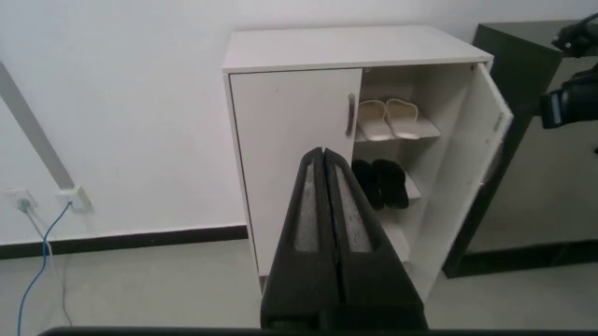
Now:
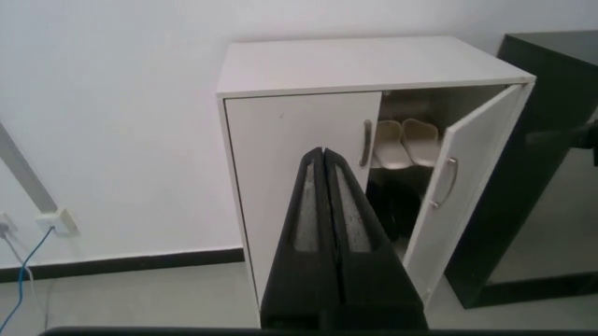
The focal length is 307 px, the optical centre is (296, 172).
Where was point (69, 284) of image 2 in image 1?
[84, 258]
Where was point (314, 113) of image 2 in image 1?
[306, 87]
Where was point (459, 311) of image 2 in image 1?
[442, 281]
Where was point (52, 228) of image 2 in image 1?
[70, 203]
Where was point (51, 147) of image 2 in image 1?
[72, 127]
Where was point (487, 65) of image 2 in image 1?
[455, 47]
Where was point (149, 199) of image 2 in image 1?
[158, 177]
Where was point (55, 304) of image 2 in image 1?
[72, 276]
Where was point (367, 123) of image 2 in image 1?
[351, 97]
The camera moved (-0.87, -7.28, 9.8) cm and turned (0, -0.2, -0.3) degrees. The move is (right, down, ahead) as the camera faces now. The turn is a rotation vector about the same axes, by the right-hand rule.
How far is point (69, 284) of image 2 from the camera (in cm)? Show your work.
In image 1: (84, 258)
Lens distortion: small
Corrected for the turn = (84, 258) rotated by (0, 0.2, 0.3) degrees = (85, 257)
Parallax in y = 257 - 284 = -27 px
Pixels from centre = 257 - 172 = 85 px
Depth = (focal length * move down - pixels from centre * move ahead) / parallax = (307 * (-7.28) - 85 * 9.8) / (-27) = (-2234.96 - 833) / (-27) = -3067.96 / (-27) = 113.6 cm
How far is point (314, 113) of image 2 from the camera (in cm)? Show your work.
In image 1: (306, 87)
Lens distortion: small
Corrected for the turn = (306, 87) rotated by (0, 0.2, 0.3) degrees = (308, 87)
Parallax in y = 87 - 113 = -26 px
Pixels from centre = 87 - 172 = -85 px
Depth = (focal length * move down - pixels from centre * move ahead) / parallax = (307 * (-7.28) - (-85) * 9.8) / (-26) = (-2234.96 - (-833)) / (-26) = -1401.96 / (-26) = 53.9 cm
